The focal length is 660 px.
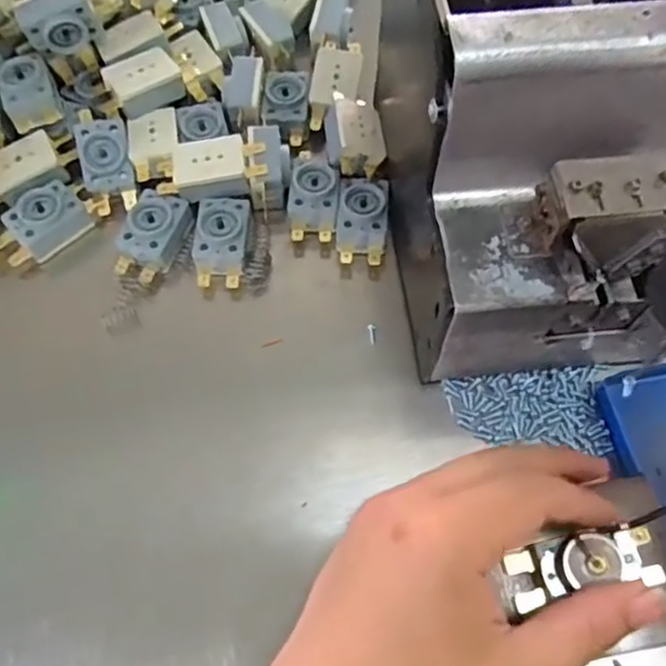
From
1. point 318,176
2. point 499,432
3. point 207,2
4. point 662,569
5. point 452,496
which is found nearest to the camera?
point 452,496

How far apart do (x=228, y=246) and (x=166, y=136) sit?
0.255 feet

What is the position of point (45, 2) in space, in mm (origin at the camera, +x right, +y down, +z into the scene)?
(-151, -173, 351)

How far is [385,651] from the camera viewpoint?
0.207m

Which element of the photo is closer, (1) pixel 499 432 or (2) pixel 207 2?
(1) pixel 499 432

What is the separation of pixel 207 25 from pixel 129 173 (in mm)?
108

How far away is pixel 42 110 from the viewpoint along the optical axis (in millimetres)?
356

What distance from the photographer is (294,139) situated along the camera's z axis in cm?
38.0

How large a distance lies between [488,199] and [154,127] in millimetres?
195

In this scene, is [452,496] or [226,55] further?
[226,55]

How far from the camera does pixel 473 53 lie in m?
0.221

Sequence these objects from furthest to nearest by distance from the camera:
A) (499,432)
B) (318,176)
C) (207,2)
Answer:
(207,2) > (318,176) > (499,432)

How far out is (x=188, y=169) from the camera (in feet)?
1.127

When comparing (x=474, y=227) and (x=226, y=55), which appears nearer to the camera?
(x=474, y=227)

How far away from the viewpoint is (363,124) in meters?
0.362

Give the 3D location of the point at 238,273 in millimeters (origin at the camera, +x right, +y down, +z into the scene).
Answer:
(-49, -31, 345)

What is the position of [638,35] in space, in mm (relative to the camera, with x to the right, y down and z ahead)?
(102, -99, 223)

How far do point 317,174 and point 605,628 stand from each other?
0.820ft

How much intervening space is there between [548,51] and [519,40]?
0.033ft

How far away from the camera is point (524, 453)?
0.258 meters

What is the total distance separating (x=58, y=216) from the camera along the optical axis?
348 mm

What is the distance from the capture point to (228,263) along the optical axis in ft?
1.116

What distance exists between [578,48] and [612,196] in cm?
5.3
